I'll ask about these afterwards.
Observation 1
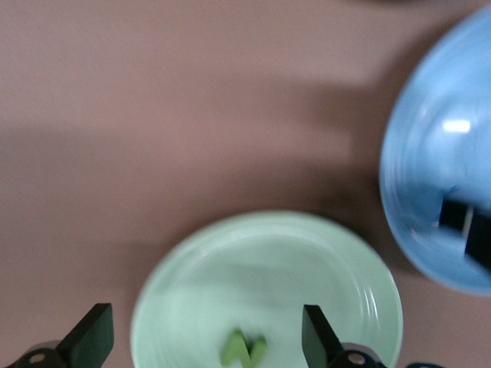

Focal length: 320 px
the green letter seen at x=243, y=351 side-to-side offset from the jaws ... right by 0.023 meters
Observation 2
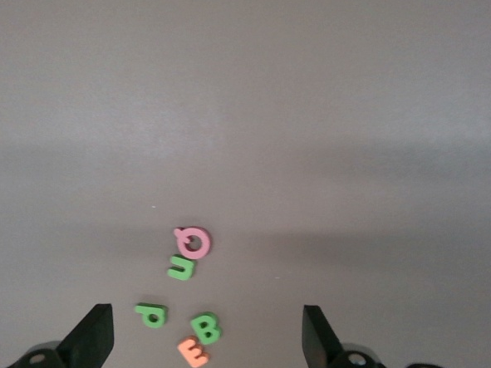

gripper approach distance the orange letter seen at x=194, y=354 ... 0.171 meters
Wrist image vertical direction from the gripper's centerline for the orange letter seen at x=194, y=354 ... down
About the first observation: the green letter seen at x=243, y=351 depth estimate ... 0.249 meters
